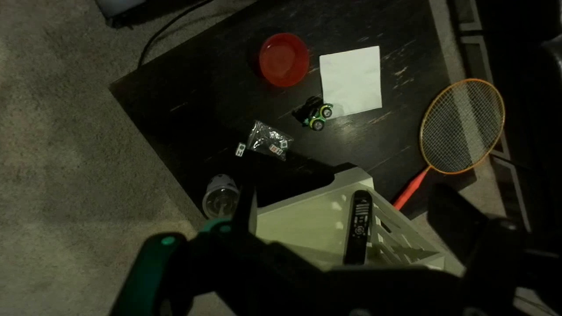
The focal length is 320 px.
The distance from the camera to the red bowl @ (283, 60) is 805 mm.
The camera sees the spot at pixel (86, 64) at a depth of 1085 mm.
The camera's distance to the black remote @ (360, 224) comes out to 890 mm.
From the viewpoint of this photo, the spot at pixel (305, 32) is 800 mm away.
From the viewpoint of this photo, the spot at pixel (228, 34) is 763 mm away.
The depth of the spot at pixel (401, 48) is 867 mm.
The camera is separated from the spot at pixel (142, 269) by 95 mm.
